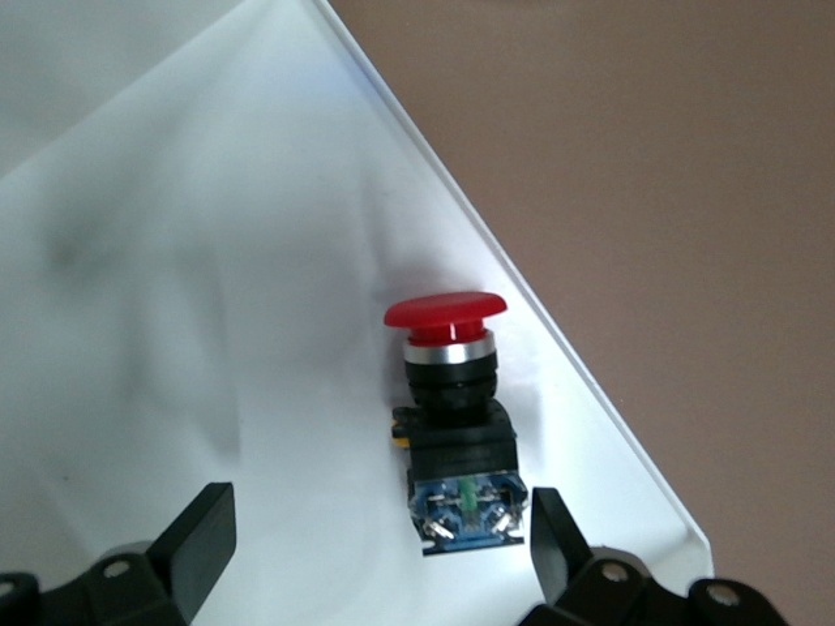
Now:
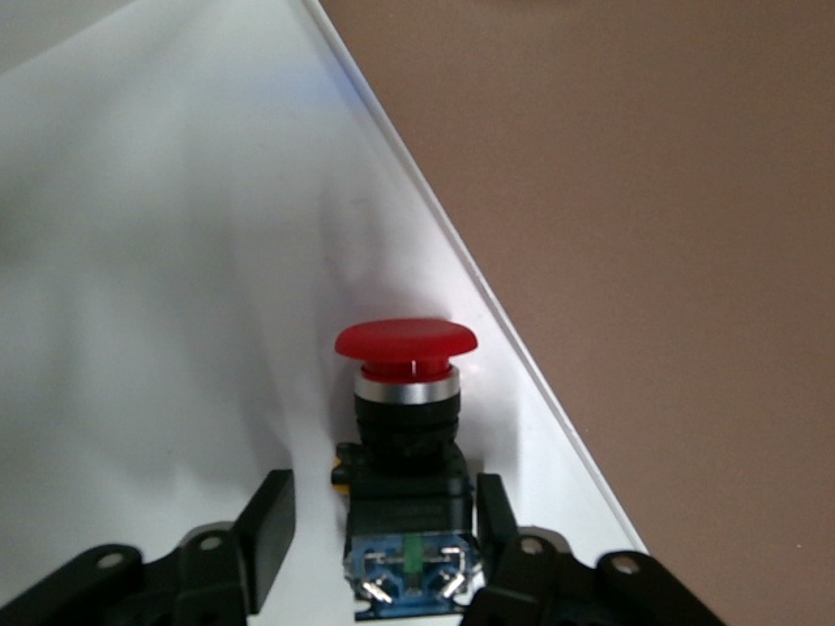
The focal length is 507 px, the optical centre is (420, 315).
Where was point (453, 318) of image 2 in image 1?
[483, 289]
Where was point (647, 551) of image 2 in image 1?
[680, 499]
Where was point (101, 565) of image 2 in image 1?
on the gripper
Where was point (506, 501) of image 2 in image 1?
on the gripper
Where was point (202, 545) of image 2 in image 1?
on the gripper
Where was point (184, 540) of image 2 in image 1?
on the gripper
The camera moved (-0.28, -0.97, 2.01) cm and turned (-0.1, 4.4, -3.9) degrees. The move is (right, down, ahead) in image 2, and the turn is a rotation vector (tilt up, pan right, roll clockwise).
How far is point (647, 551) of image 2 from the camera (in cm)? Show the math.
Same point in image 1: (680, 499)
Lens distortion: small
With the camera's turn undone = (680, 499) rotated by (0.1, -4.4, 3.9) degrees = (620, 507)
Parallax in y = 507 − 551 = -44 px
Pixels from centre = 507 − 315 = 192 px
Depth = (focal length × move down − pixels from centre × move ahead) ÷ parallax = (507 × (-0.97) − 192 × 2.01) ÷ (-44) = (-491.79 − 385.92) ÷ (-44) = -877.71 ÷ (-44) = 19.9 cm
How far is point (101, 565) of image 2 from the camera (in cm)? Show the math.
Same point in image 1: it moves with the camera, so can't triangulate
Depth by eye ≈ 10.4 cm
